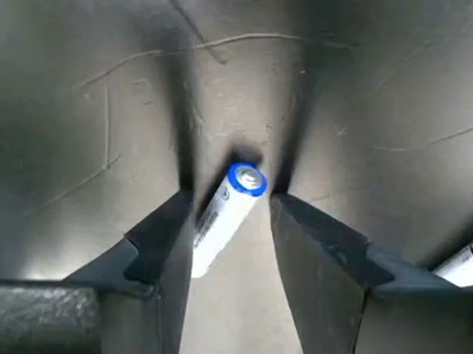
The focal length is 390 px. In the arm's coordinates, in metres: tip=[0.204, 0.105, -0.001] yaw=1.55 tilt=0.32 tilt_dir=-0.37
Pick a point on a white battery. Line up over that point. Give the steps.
White battery: at (224, 208)
Spot straight below the gripper: (235, 211)
Gap right in the picture: about -0.002 m
Gap up in the picture: about 0.005 m
Picture right, in the arm's axes = (cos(yaw), sin(yaw)) = (cos(1.55), sin(1.55)) = (0.021, 1.000)
Picture up, in the arm's axes = (-sin(yaw), cos(yaw)) = (-1.000, 0.021)
Move = gap right * picture right + gap up * picture up = -0.002 * (0.021, 1.000) + 0.005 * (-1.000, 0.021) = (-0.005, -0.002) m
New position = tip + move = (0.204, 0.105) + (-0.005, -0.002) = (0.199, 0.103) m
Distance to move = sqrt((-0.005)^2 + (-0.002)^2) = 0.005 m
Lined up before moving (within 0.02 m)? 0.005 < 0.02, so yes
